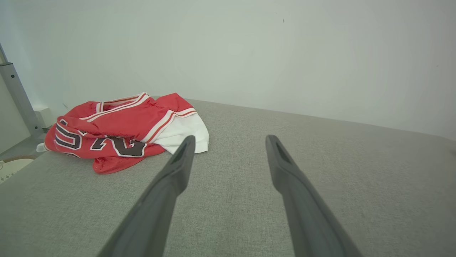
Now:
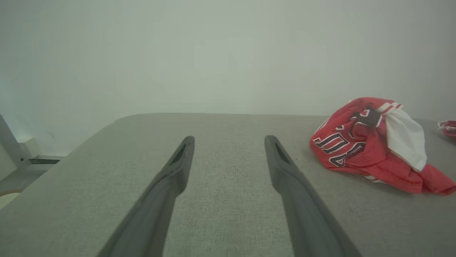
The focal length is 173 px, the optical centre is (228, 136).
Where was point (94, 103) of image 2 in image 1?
[110, 79]
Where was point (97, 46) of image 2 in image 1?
[119, 22]
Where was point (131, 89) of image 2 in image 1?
[148, 70]
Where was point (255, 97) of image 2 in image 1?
[271, 92]
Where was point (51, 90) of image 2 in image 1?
[69, 62]
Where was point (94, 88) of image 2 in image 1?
[112, 64]
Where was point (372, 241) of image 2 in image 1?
[381, 248]
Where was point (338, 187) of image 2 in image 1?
[352, 192]
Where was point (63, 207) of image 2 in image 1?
[78, 176]
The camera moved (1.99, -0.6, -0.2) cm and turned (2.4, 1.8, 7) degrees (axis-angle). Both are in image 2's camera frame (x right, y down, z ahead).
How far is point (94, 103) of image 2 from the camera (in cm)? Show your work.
Match in image 1: (110, 79)
Lens distortion: too large to triangulate
Estimated depth ~ 66.8 cm
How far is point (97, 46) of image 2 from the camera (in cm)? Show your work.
Match in image 1: (119, 22)
Lens distortion: too large to triangulate
Estimated depth ~ 57.5 cm
